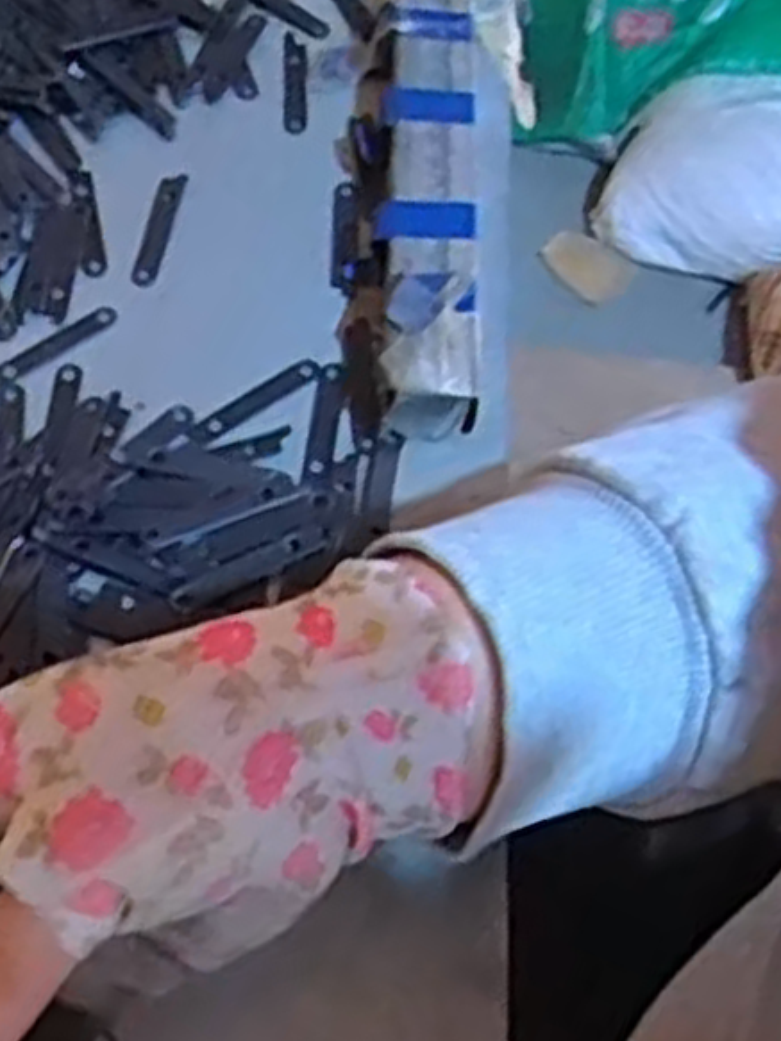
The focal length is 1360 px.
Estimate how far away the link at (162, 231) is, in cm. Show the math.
Edge pixels: (174, 175), (140, 287)
Actual size ≈ 4.0 cm
Apparent size = √((174 − 140)² + (287 − 175)²) = 117 px
Distance = focal length × actual size / apparent size = 1360 × 4.0 / 117 = 46.5 cm
